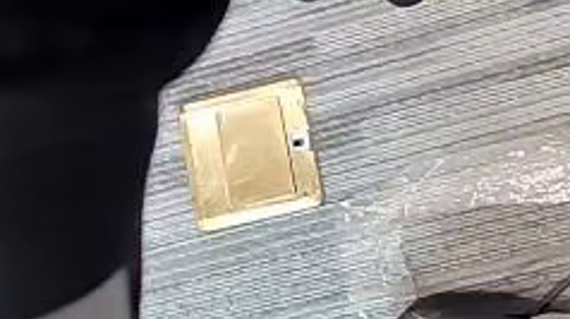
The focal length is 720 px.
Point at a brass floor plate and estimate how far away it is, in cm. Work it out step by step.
Location: (250, 154)
Edges: (237, 93), (261, 218)
Size in pixels = √((261 − 237)² + (218 − 93)²) = 127 px
Actual size ≈ 10.8 cm
Distance from the camera = focal length × actual size / size in pixels = 720 × 10.8 / 127 = 61.2 cm
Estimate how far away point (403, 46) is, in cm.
60.5
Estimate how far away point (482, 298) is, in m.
0.564
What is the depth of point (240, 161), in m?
0.612
